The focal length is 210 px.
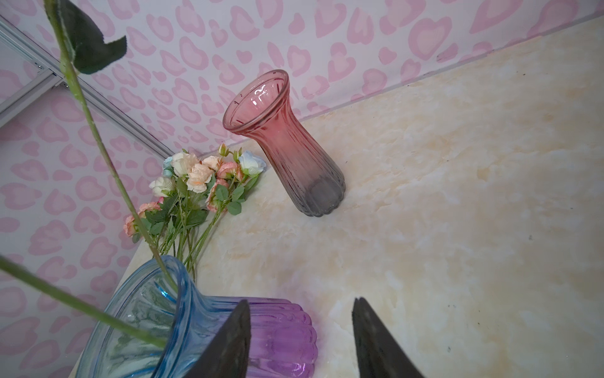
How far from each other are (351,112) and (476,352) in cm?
43.3

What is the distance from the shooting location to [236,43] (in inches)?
19.27

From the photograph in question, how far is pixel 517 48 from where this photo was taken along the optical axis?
1.218 ft

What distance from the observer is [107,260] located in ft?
2.166

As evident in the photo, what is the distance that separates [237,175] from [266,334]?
39.1 centimetres

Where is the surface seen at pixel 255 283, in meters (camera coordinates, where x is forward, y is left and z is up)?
(0.383, 0.081, -0.159)

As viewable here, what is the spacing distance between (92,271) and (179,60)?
24.51 inches

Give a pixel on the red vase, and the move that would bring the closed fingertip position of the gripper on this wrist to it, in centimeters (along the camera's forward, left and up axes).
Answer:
(284, 137), offset (18.0, 2.0, 11.4)

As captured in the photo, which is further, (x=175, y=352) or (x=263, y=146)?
(x=263, y=146)

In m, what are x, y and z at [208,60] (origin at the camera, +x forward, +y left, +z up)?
(0.531, 0.231, 0.303)

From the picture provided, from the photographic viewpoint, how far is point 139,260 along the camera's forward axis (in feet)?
2.031

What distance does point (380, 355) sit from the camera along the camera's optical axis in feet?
0.207

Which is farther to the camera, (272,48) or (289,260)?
(272,48)

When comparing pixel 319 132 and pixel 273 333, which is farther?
pixel 319 132

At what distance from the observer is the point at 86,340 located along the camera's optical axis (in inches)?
23.40

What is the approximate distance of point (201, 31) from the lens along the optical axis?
0.481m

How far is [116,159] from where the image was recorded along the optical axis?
2.344 feet

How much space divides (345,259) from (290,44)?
1.432 ft
